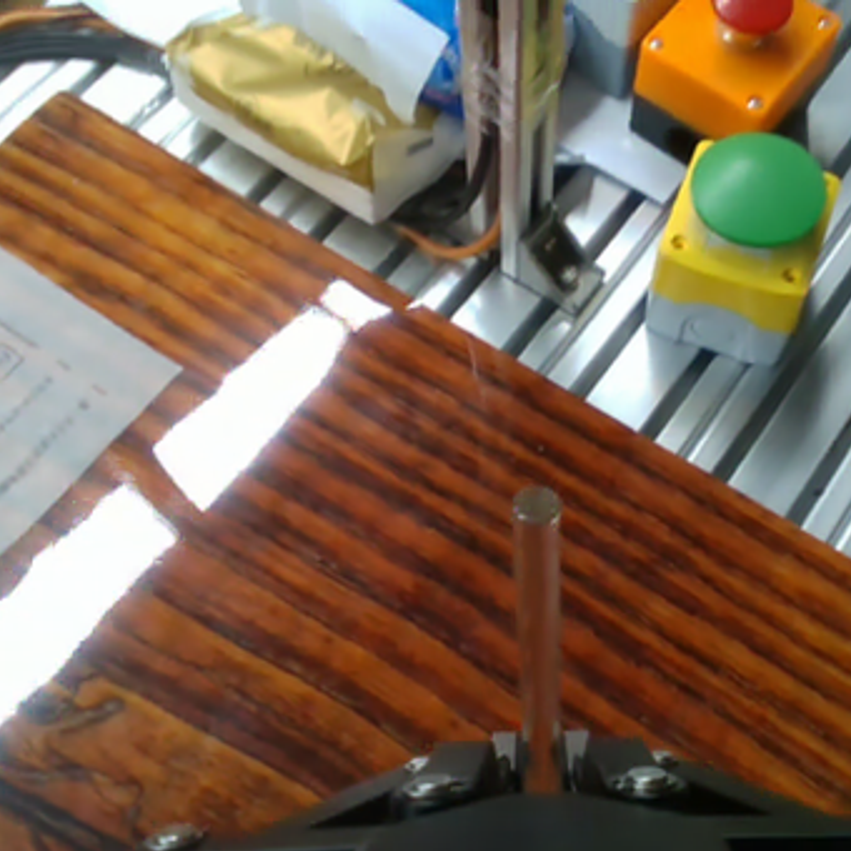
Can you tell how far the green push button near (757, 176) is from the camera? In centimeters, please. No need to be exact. 50cm
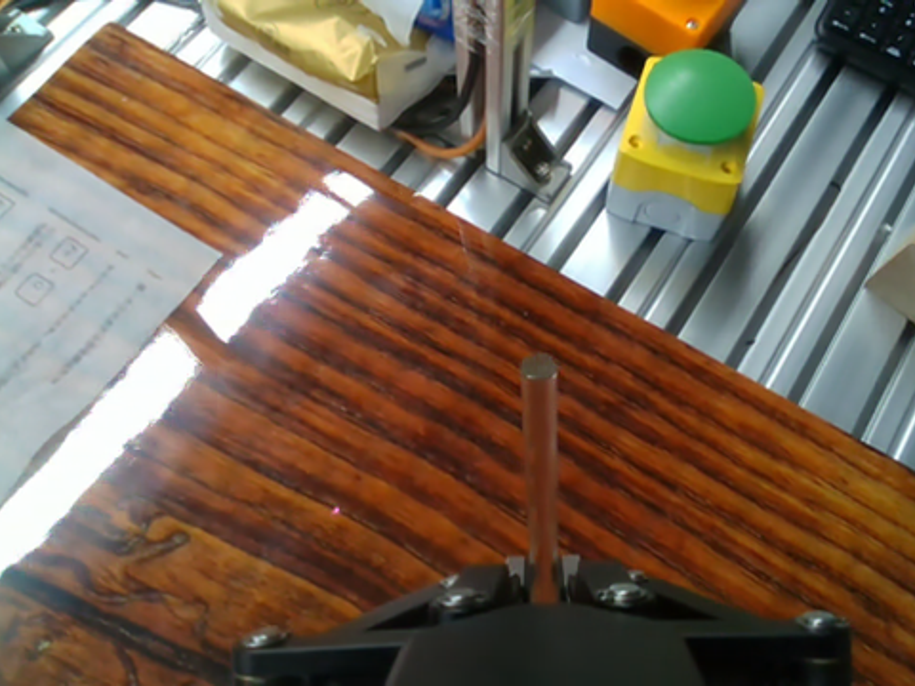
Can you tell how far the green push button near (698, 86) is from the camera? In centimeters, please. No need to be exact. 46cm
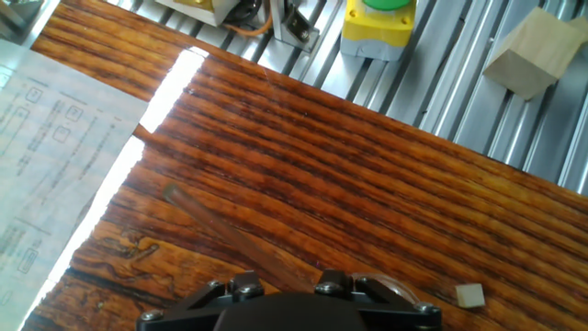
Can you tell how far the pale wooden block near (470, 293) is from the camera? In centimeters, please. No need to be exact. 40cm
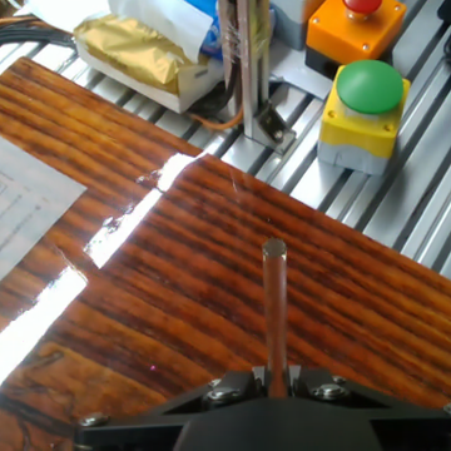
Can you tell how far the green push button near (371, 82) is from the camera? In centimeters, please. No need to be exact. 50cm
